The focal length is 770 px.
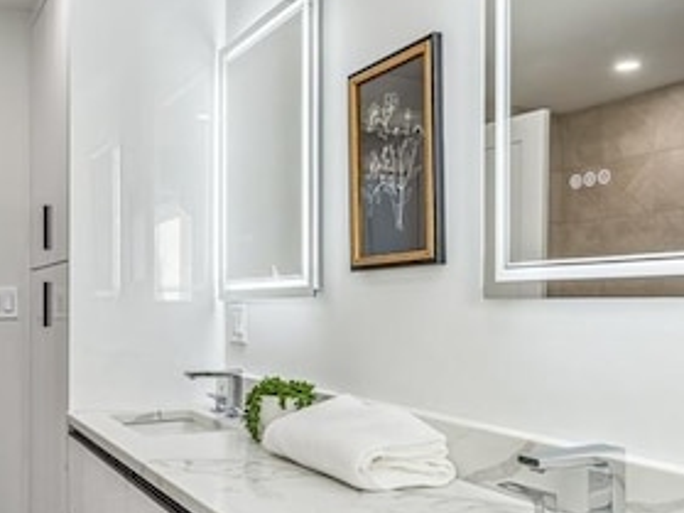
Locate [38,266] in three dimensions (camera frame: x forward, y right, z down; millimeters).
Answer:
(2628, -1073, 36)

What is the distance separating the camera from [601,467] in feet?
3.49

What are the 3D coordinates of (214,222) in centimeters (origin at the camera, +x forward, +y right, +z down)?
(245, -41, -11)

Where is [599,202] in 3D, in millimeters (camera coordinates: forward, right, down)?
(1232, 389, -80)

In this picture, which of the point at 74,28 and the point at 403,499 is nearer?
the point at 403,499

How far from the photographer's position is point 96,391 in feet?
7.32

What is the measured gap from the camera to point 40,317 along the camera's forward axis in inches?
102

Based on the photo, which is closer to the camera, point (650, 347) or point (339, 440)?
point (650, 347)

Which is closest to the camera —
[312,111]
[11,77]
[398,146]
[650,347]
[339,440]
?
[650,347]

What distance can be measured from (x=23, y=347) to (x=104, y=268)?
2.39 feet

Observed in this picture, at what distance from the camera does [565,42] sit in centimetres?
130

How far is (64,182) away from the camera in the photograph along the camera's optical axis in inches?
90.2

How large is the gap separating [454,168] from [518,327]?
35 centimetres

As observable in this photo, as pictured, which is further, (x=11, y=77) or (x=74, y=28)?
(x=11, y=77)

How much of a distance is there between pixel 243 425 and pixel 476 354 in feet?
2.56

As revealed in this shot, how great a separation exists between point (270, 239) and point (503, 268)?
0.88 m

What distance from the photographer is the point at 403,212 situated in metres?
1.62

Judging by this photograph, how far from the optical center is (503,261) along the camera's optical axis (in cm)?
138

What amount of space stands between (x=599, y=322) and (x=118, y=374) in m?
1.52

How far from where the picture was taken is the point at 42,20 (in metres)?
2.64

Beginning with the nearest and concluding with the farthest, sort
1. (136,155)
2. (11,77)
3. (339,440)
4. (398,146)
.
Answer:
(339,440) → (398,146) → (136,155) → (11,77)

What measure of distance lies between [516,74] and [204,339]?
1.40 meters

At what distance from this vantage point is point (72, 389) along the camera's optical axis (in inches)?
86.5
